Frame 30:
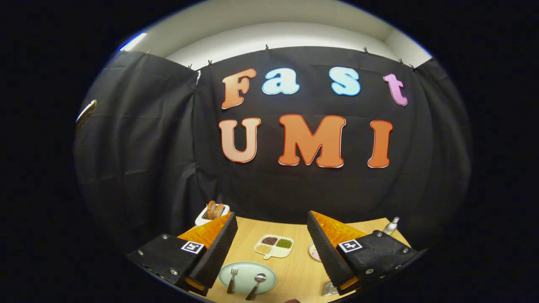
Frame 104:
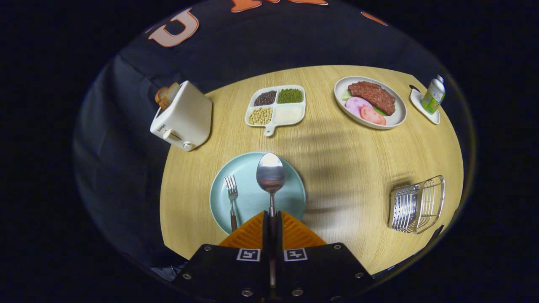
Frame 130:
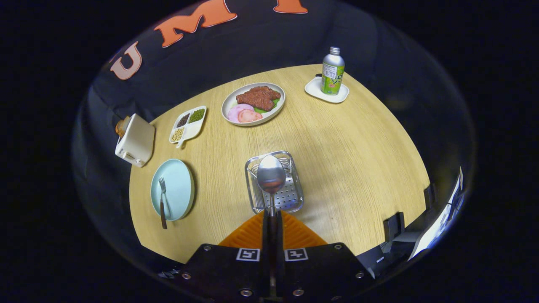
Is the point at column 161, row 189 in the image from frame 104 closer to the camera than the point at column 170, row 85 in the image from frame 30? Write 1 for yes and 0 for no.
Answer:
1
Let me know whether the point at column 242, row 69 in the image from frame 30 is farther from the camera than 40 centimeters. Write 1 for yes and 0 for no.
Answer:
1
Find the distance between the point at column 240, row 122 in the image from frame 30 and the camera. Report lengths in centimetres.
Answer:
79.6 centimeters
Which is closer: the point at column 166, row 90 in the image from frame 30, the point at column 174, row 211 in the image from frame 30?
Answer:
the point at column 166, row 90 in the image from frame 30
